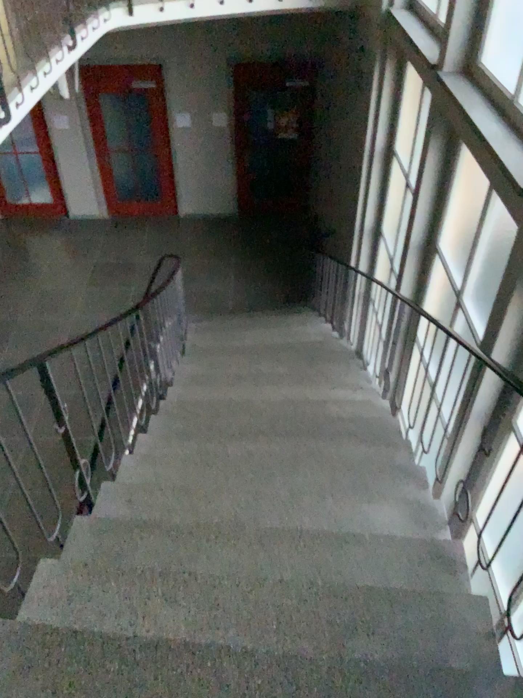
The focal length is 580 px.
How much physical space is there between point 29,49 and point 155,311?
6.26 ft

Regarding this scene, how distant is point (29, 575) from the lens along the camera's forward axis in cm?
208

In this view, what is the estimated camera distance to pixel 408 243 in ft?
14.4

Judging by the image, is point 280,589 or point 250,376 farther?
point 250,376

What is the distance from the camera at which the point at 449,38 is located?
11.7ft

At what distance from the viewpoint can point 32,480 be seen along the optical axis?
7.07 ft

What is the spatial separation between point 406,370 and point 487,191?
1868 mm

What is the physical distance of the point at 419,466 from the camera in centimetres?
326

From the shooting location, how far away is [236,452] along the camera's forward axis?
10.6 ft

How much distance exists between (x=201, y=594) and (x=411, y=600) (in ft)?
2.39

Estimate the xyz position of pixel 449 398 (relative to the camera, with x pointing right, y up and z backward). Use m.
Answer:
(1.29, -0.39, -3.97)

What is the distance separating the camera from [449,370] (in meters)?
4.09

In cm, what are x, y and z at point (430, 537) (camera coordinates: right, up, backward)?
(71, -81, -243)

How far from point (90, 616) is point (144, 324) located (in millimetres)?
2181

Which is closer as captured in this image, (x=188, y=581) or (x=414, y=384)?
(x=188, y=581)

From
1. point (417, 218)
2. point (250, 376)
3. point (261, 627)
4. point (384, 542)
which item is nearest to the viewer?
point (261, 627)

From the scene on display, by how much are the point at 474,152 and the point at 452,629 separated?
2.10 meters

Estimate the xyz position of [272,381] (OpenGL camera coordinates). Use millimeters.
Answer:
(93, -311, -4523)

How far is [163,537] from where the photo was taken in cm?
236

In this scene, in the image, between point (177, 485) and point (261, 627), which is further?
point (177, 485)

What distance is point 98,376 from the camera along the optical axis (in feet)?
9.18

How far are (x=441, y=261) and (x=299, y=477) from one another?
6.54ft

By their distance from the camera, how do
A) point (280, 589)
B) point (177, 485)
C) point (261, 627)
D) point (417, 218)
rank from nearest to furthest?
point (261, 627) < point (280, 589) < point (177, 485) < point (417, 218)
